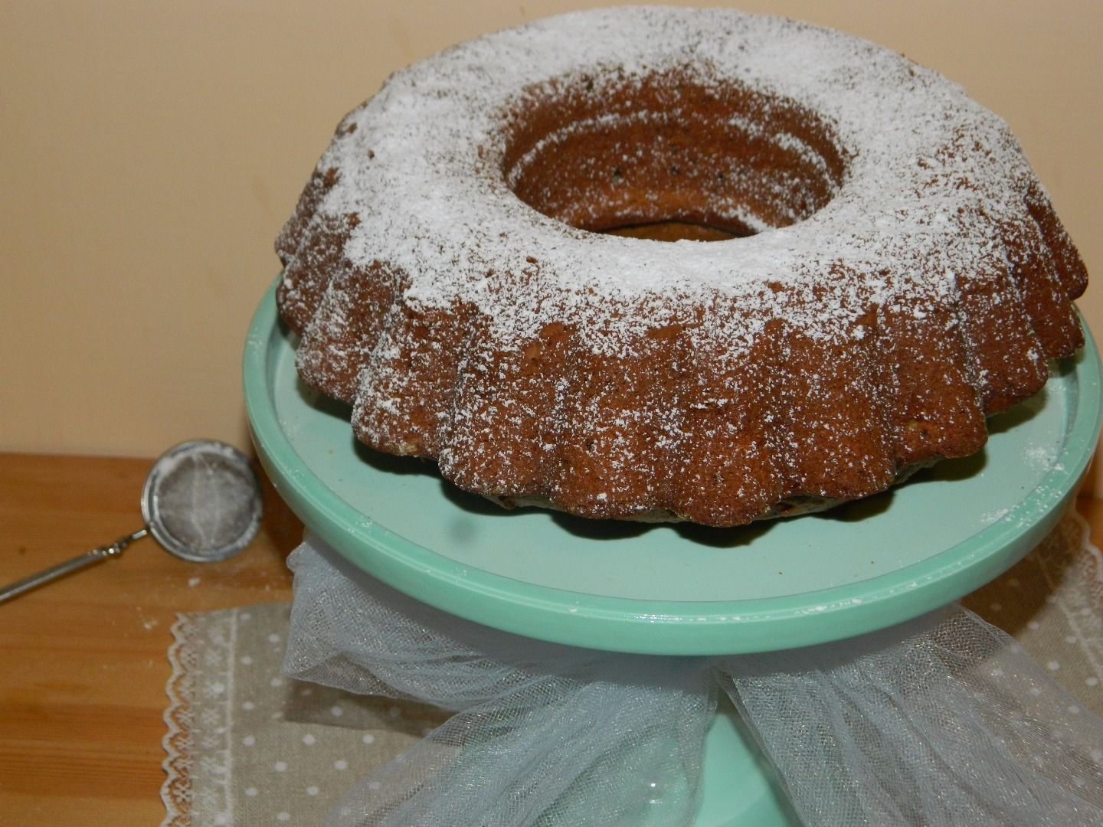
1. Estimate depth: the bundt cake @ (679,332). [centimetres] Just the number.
51.0
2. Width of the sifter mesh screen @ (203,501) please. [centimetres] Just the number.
4.9
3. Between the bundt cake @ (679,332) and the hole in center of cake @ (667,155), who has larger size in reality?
bundt cake
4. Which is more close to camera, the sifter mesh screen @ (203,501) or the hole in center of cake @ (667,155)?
hole in center of cake
